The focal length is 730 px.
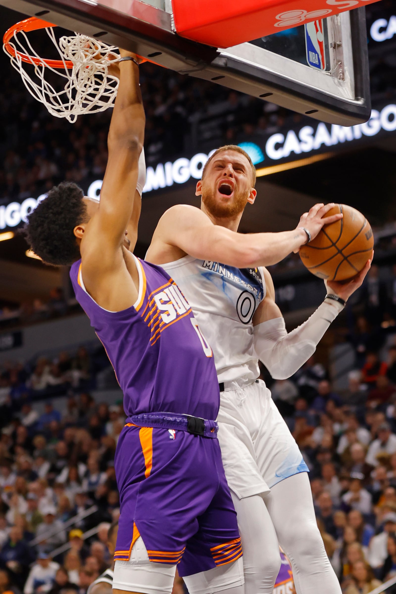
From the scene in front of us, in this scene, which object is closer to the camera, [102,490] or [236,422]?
[236,422]

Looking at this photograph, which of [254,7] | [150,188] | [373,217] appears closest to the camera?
[254,7]

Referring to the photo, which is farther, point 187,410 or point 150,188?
point 150,188

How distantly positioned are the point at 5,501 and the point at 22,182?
23.4ft

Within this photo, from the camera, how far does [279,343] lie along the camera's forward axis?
3.48 m

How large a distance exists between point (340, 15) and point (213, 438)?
1.98 m

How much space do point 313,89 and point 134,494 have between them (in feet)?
6.01

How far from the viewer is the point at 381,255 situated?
13.4 meters

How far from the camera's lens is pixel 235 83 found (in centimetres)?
292

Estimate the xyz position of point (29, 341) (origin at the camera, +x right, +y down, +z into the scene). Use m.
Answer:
(-4.13, 1.09, 17.97)

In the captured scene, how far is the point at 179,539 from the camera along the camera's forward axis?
2.68 m

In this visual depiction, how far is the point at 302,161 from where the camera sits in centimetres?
1265

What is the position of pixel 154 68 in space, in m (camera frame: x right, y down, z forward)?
(-0.98, -5.16, 16.59)

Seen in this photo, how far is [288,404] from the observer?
12141 mm

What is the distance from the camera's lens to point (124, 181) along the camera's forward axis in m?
2.68

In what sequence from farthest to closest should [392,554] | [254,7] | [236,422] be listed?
[392,554]
[236,422]
[254,7]

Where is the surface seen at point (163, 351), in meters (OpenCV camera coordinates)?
(-0.13, 0.21, 2.80)

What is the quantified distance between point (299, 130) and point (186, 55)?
32.5 ft

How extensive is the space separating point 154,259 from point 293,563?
145 cm

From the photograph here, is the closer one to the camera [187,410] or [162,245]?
[187,410]

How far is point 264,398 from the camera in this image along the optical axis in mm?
3396

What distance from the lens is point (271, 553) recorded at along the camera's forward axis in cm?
298

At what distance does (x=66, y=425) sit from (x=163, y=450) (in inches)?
479
